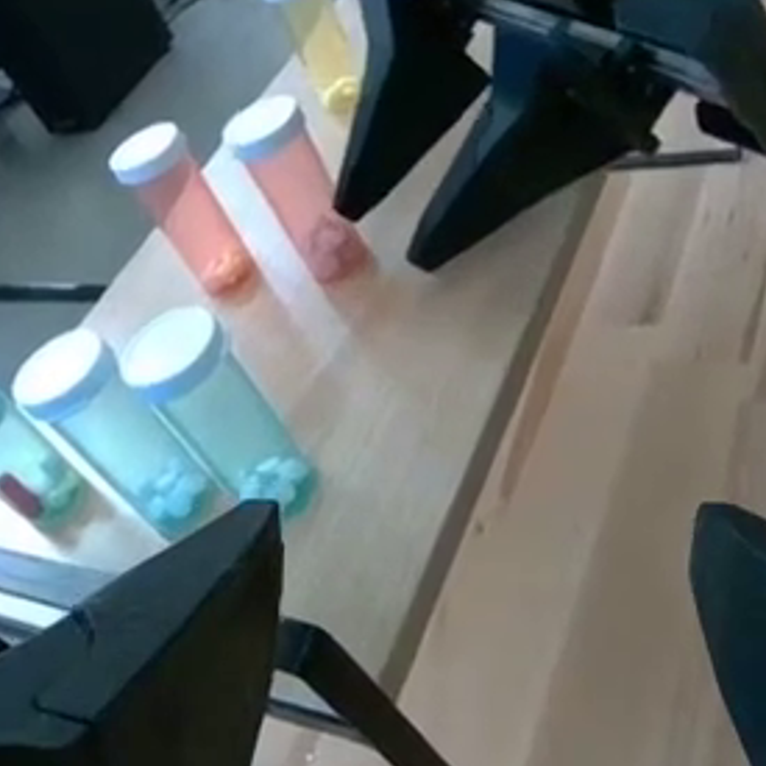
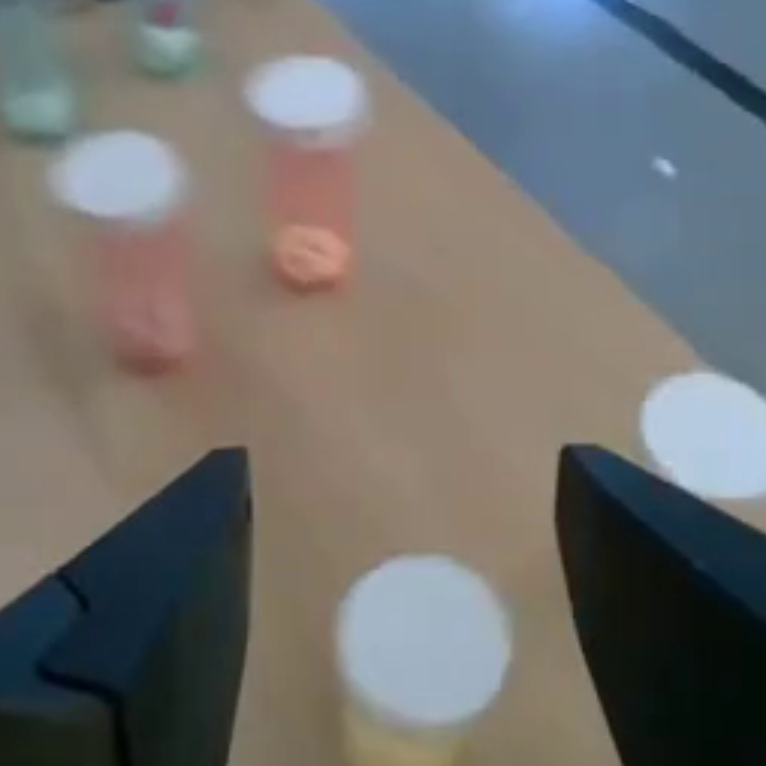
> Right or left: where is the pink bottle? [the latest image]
Left.
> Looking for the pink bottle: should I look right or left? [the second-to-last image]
Left.
